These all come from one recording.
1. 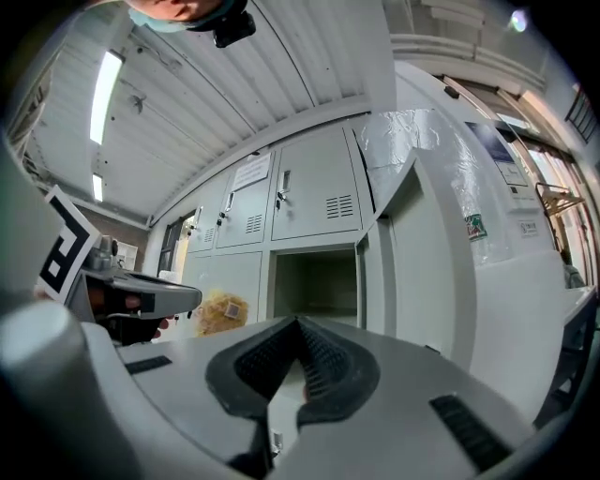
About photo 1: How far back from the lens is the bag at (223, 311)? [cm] It's 16.0cm away.
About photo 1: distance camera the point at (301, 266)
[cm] Estimated at 66.5cm.
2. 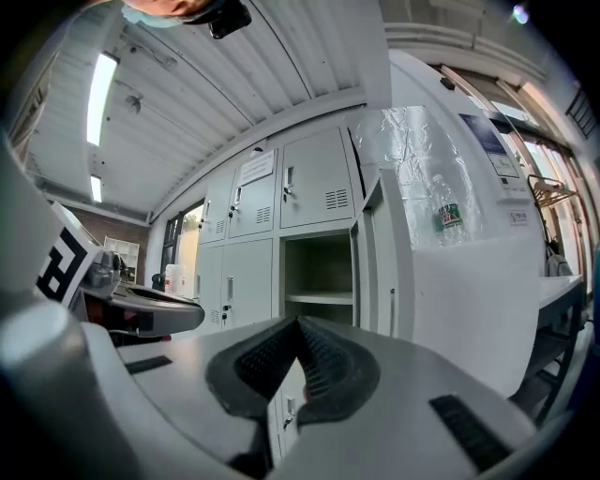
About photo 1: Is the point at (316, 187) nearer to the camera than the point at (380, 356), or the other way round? The point at (380, 356), by the look of it.
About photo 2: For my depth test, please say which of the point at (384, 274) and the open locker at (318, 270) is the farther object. The open locker at (318, 270) is deeper.
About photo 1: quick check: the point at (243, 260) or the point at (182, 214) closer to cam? The point at (243, 260) is closest.
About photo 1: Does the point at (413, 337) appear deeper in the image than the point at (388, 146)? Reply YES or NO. NO
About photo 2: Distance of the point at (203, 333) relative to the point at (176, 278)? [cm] I get 123.3cm.
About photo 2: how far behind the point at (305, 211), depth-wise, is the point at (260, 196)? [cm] About 10.8cm further away.
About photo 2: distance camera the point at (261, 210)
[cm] Maybe 55.3cm.
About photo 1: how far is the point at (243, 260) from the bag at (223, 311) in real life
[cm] Estimated: 30.1cm.
